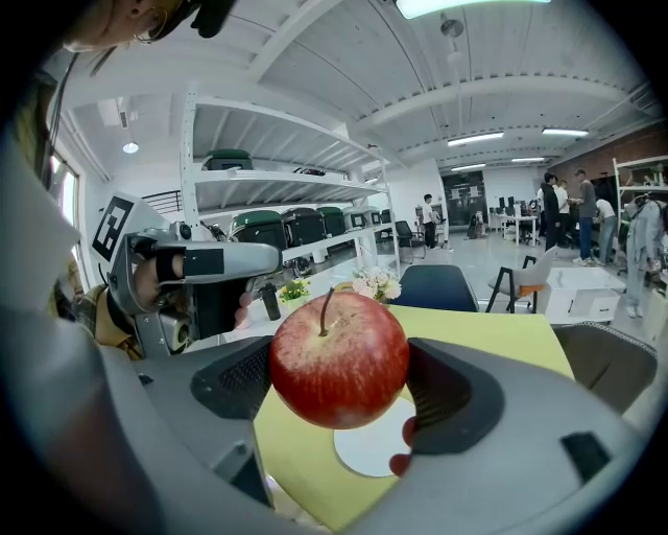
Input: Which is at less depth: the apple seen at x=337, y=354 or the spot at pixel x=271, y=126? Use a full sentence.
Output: Checking the apple seen at x=337, y=354 against the spot at pixel x=271, y=126, the one with less depth is the apple seen at x=337, y=354.
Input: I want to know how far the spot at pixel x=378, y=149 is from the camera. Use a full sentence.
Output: The camera is separated from the spot at pixel x=378, y=149 by 66.7 inches.
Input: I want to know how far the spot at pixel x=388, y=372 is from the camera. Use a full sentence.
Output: The spot at pixel x=388, y=372 has a depth from the camera of 2.4 inches.
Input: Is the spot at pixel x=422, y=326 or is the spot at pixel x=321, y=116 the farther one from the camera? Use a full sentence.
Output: From the camera's viewpoint, the farther of the spot at pixel x=422, y=326 and the spot at pixel x=321, y=116 is the spot at pixel x=321, y=116.
